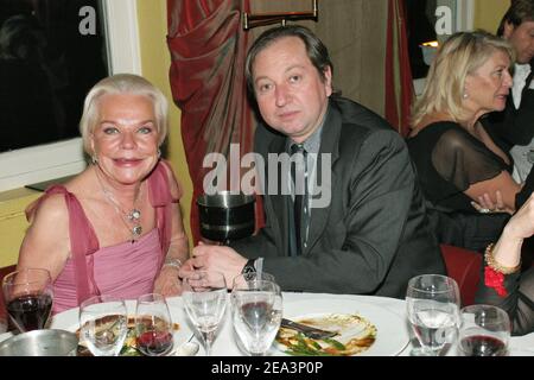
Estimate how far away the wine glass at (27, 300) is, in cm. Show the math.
Opposite edges: (26, 268), (26, 332)
Physical span ~ 14.9 cm
Span in the image = 332 - 268 = 64 px
Focal length ~ 690 px
Distance = focal length * physical span / span in the image = 690 * 14.9 / 64 = 160.6 cm
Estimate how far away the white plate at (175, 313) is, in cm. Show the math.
Opposite edges: (51, 326), (184, 316)
Physical span ~ 34.2 cm
Span in the image = sqrt((184 - 51)**2 + (326 - 316)**2) = 133 px
Distance = focal length * physical span / span in the image = 690 * 34.2 / 133 = 177.4 cm
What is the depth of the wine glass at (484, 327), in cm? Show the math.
Opposite edges: (459, 330), (510, 330)
Physical span ~ 9.8 cm
Span in the image = 510 - 459 = 51 px
Distance = focal length * physical span / span in the image = 690 * 9.8 / 51 = 132.6 cm
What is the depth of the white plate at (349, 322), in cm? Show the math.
Opposite edges: (277, 336), (408, 337)
Physical span ~ 32.2 cm
Span in the image = sqrt((408 - 277)**2 + (337 - 336)**2) = 131 px
Distance = focal length * physical span / span in the image = 690 * 32.2 / 131 = 169.6 cm
